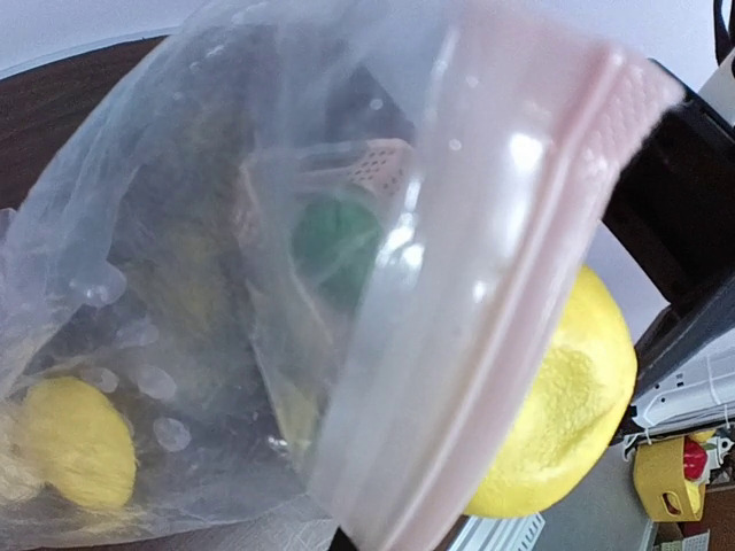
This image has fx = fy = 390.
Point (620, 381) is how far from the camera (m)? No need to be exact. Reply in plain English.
The distance from the camera to point (620, 381) is 0.07 m.
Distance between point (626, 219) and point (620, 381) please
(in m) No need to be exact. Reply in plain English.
Between point (626, 219) and point (620, 381), the distance is 0.10 m.
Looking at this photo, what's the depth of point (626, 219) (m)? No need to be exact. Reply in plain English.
The estimated depth of point (626, 219) from the camera is 0.14 m.
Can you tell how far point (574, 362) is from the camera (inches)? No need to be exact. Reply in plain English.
From the lens, point (574, 362) is about 3 in away.
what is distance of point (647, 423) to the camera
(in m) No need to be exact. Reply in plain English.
Seen from the camera, point (647, 423) lies at a depth of 0.36 m.
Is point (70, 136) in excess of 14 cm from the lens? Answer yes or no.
yes
